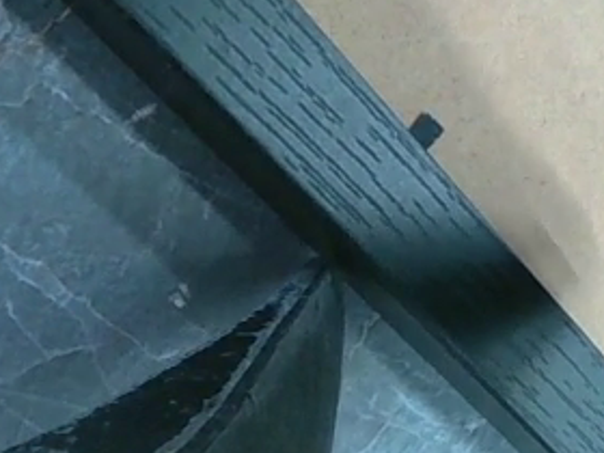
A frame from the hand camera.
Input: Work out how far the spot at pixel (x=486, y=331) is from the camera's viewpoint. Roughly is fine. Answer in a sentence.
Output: I'd estimate 149 mm.
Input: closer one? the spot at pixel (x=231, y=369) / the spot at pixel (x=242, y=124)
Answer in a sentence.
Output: It looks like the spot at pixel (x=231, y=369) is nearer.
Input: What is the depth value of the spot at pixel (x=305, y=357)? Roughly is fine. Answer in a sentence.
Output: The spot at pixel (x=305, y=357) sits about 117 mm away.
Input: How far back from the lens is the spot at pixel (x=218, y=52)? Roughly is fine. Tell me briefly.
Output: Estimated at 127 mm.
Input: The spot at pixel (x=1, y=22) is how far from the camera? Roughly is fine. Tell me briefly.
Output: Estimated at 136 mm.
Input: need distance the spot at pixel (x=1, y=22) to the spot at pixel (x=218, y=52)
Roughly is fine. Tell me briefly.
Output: About 32 mm.
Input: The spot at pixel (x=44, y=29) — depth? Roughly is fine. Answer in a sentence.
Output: It's about 138 mm away.
